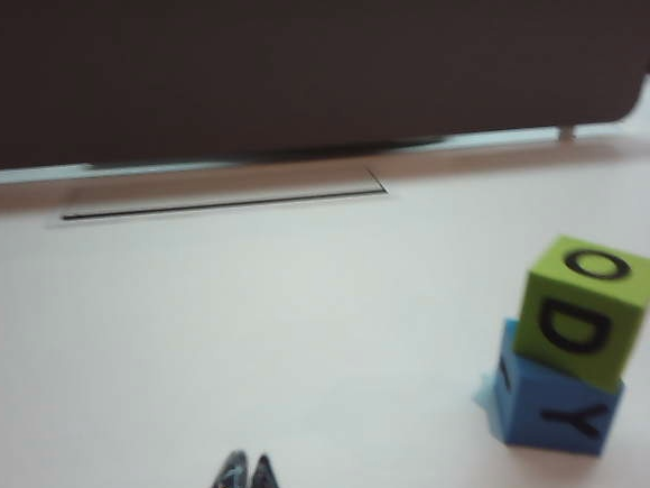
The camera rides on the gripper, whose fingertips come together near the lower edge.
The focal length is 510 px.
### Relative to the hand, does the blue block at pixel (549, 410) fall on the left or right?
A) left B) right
B

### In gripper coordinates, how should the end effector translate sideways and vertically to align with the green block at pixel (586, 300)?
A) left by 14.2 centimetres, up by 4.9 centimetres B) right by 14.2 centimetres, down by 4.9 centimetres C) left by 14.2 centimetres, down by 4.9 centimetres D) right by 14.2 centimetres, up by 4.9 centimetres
B

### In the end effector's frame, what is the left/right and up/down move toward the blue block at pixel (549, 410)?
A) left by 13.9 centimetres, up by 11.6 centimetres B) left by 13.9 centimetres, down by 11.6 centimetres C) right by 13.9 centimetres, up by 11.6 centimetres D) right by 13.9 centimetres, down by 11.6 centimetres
D

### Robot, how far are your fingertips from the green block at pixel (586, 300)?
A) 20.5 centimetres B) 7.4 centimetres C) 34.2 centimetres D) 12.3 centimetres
A

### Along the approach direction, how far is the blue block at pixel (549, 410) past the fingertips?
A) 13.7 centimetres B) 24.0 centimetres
A

